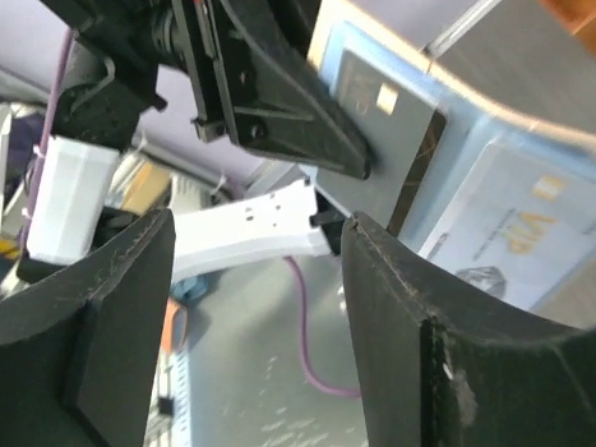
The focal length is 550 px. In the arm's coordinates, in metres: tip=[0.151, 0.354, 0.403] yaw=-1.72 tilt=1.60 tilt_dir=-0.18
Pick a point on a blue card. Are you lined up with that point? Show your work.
Blue card: pixel (522, 220)
Where the gripper would land, going straight down: right of the picture
Error right in the picture ≈ 0.029 m (measured parallel to the ground, though from here the point appears left of the landing spot)
Error up in the picture ≈ 0.041 m
Picture right, in the arm's axes = (cos(yaw), sin(yaw)) = (cos(-1.72), sin(-1.72)) = (-0.149, -0.989)
Picture up, in the arm's axes = (-sin(yaw), cos(yaw)) = (0.989, -0.149)
Move = error right * picture right + error up * picture up = 0.029 * (-0.149, -0.989) + 0.041 * (0.989, -0.149) = (0.036, -0.035) m
Goal = tip + move = (0.151, 0.354) + (0.036, -0.035) = (0.187, 0.319) m
Distance to move = sqrt(0.036^2 + (-0.035)^2) = 0.050 m
Lined up (within 0.02 m)? 0.050 >= 0.02, so no
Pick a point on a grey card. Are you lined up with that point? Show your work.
Grey card: pixel (380, 129)
Where the gripper would land, going straight down: right of the picture
Error right in the picture ≈ 0.003 m
Error up in the picture ≈ 0.078 m
Picture right, in the arm's axes = (cos(yaw), sin(yaw)) = (cos(-1.72), sin(-1.72)) = (-0.149, -0.989)
Picture up, in the arm's axes = (-sin(yaw), cos(yaw)) = (0.989, -0.149)
Move = error right * picture right + error up * picture up = 0.003 * (-0.149, -0.989) + 0.078 * (0.989, -0.149) = (0.077, -0.015) m
Goal = tip + move = (0.151, 0.354) + (0.077, -0.015) = (0.228, 0.339) m
Distance to move = sqrt(0.077^2 + (-0.015)^2) = 0.078 m
Lined up (within 0.02 m)? 0.078 >= 0.02, so no
